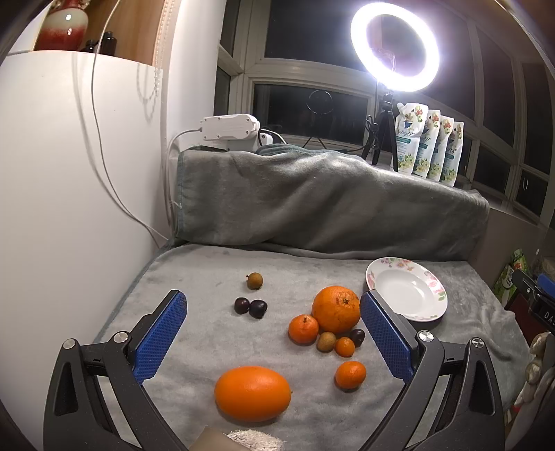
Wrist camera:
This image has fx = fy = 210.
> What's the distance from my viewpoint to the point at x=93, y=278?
22.1 centimeters.
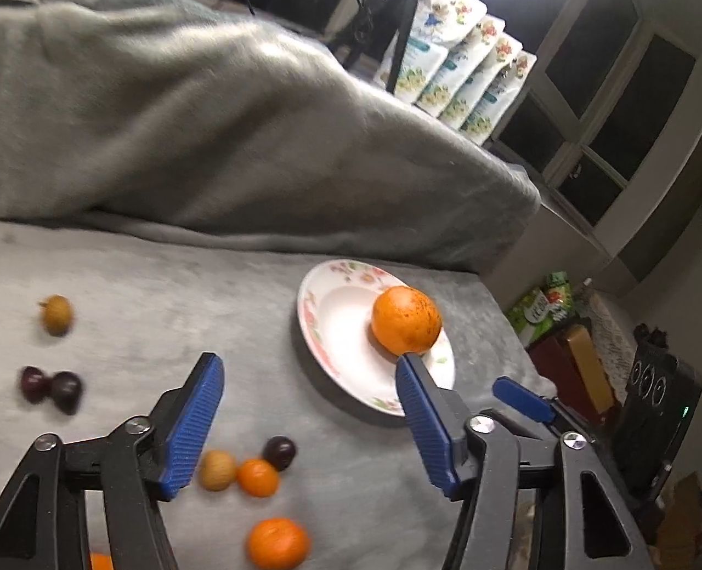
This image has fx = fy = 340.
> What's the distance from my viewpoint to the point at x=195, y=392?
9.0 centimeters.
